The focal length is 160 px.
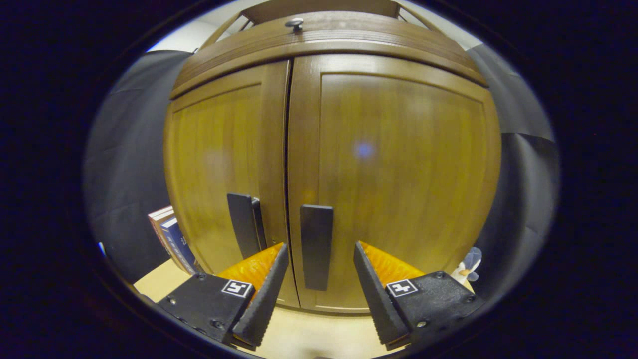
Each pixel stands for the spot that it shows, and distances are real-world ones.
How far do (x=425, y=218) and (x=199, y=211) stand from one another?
33.7 centimetres

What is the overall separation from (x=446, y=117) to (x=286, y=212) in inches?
8.86

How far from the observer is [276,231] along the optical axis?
18.8 centimetres

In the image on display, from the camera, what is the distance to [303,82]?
0.454ft

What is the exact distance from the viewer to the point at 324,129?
14.9cm

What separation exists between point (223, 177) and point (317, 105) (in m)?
0.156

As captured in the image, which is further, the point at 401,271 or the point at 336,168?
the point at 336,168

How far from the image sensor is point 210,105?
6.41 inches

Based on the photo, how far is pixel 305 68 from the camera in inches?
5.23

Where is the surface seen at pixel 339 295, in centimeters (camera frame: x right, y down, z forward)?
(3.4, 23.1, 21.7)

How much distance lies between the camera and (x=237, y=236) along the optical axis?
15.7 cm

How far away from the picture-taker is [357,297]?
0.701 ft

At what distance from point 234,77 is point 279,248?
251mm

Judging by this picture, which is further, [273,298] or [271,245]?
[271,245]

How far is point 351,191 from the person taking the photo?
16.1 centimetres

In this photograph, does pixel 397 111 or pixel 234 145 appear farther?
pixel 234 145

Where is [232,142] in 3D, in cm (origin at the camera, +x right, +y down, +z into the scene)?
(-11.0, -5.8, 17.1)

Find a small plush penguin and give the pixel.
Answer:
(467, 264)
